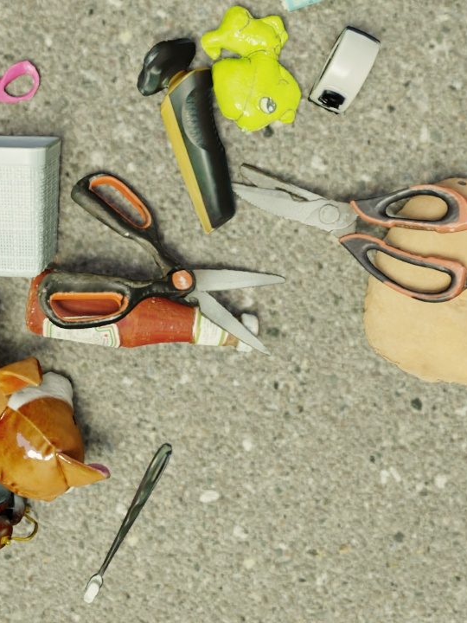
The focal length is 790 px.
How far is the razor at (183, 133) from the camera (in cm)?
68.8
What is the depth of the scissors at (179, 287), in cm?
69.0
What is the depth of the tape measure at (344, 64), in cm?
65.5
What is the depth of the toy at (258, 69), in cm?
68.0
